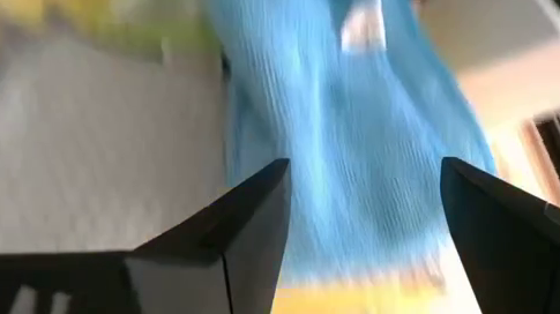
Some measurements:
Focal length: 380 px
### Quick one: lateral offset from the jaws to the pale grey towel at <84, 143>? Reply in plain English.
Relative to the jaws, the side-to-side position of the pale grey towel at <84, 143> is 93 mm to the left.

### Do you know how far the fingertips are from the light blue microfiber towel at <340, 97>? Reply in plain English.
Measured from the fingertips, the light blue microfiber towel at <340, 97> is 51 mm away.

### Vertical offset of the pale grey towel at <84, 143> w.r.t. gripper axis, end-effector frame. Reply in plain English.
In the gripper frame, the vertical correction needed to align with the pale grey towel at <84, 143> is 2 mm up.

